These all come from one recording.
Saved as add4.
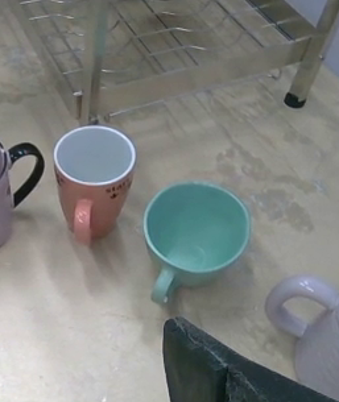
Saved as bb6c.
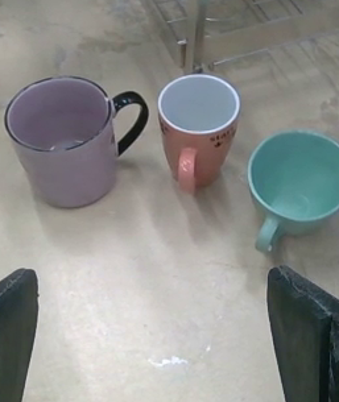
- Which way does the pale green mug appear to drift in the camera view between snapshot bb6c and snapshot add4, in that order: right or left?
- left
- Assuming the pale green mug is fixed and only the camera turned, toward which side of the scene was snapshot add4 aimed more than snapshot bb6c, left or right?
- right
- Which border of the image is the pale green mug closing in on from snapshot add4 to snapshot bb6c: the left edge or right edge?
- right edge
